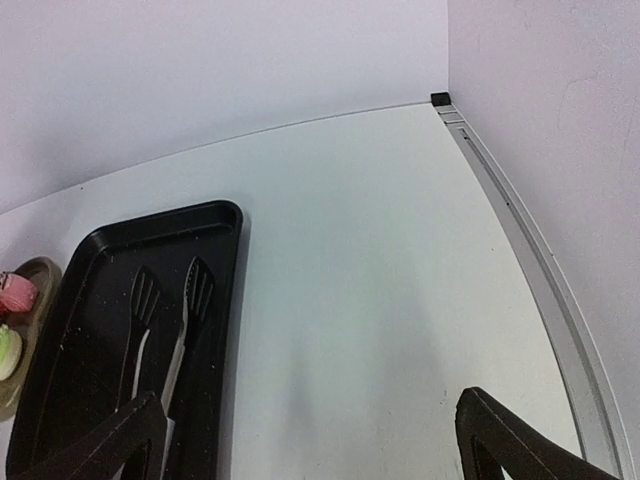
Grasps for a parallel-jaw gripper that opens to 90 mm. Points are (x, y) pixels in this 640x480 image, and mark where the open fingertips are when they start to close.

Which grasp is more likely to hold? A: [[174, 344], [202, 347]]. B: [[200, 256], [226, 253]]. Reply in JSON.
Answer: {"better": "A", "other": "misses"}

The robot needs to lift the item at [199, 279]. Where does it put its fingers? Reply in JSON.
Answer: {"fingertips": [[178, 327], [206, 328]]}

